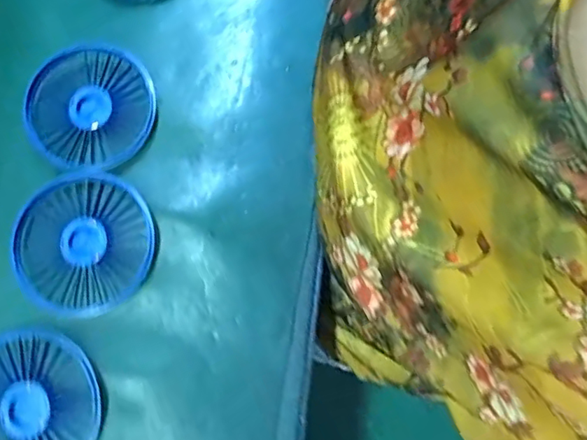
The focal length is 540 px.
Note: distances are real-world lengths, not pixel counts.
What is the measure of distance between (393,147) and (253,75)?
14.3 cm

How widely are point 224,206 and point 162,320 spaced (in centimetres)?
8.2

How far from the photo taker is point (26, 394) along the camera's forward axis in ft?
1.043

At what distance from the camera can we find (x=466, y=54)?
22.0 cm

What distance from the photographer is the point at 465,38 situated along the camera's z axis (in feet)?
0.754

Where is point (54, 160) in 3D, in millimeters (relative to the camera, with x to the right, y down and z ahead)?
(-159, -39, 340)

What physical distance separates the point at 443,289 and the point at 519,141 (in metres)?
0.070

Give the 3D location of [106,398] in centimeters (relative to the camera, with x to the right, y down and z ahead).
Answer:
(-11.2, 10.4, 32.5)

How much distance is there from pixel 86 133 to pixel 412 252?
222 millimetres

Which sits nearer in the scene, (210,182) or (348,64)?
(348,64)

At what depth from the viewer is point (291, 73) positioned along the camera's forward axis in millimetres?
377

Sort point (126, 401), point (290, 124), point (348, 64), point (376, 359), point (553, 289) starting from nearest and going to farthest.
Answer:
point (553, 289), point (348, 64), point (126, 401), point (290, 124), point (376, 359)

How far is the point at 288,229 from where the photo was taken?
359 millimetres

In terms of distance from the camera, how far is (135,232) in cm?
34.3

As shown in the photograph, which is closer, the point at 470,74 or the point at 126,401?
the point at 470,74

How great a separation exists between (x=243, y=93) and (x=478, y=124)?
0.196 meters

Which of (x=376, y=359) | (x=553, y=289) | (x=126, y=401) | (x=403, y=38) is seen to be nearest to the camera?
(x=553, y=289)

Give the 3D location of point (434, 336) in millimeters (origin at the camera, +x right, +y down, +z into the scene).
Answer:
(62, 50, 267)

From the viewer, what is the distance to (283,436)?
1.127 ft

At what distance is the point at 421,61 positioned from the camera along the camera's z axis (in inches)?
10.09

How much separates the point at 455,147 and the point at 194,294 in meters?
0.184

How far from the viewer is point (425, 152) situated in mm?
255

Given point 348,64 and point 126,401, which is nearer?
point 348,64
